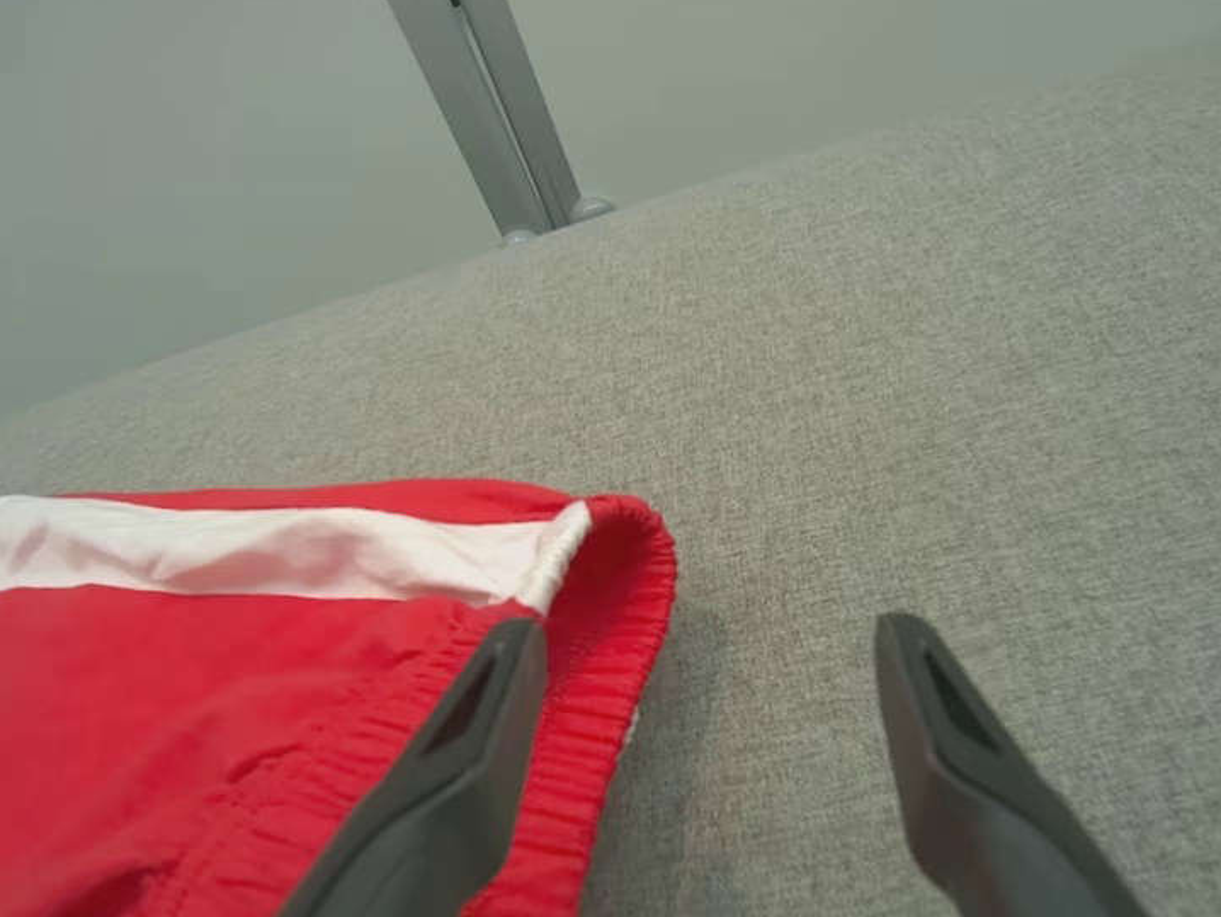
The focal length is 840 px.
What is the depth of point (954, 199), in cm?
25.2
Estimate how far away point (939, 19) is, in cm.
52.8
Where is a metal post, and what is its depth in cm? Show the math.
Location: (475, 84)
Endpoints: (440, 110), (531, 68)
Apparent span = √((531 - 440)² + (110 - 68)²) = 100 px
Actual span ≈ 6.7 cm
Distance from the camera = focal length × actual span / apparent span = 840 × 6.7 / 100 = 56.3 cm
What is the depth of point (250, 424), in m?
0.277
